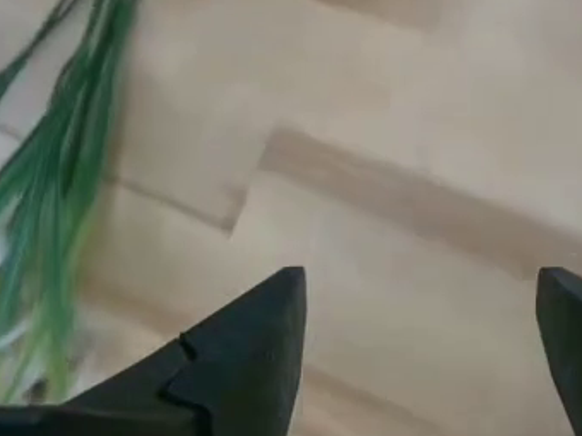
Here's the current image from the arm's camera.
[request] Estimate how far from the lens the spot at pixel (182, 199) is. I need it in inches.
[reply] 8.4 in
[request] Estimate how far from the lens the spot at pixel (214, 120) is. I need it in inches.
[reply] 8.3 in
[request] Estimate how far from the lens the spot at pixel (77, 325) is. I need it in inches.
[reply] 9.0 in
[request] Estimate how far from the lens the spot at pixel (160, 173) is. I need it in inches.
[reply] 8.6 in
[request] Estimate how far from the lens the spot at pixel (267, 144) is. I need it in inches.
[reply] 8.0 in
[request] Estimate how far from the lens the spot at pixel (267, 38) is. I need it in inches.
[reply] 8.1 in
